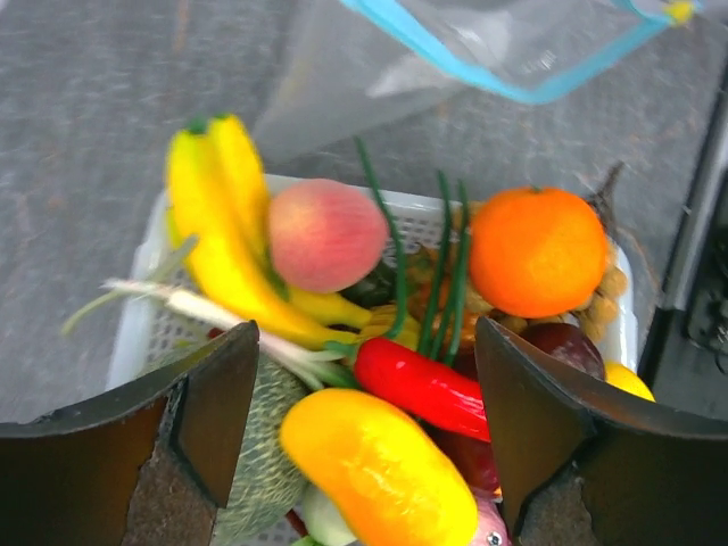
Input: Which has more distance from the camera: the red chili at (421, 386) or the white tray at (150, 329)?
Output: The white tray.
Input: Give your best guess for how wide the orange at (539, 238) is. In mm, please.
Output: 70 millimetres.
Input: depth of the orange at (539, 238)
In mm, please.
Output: 225 millimetres.
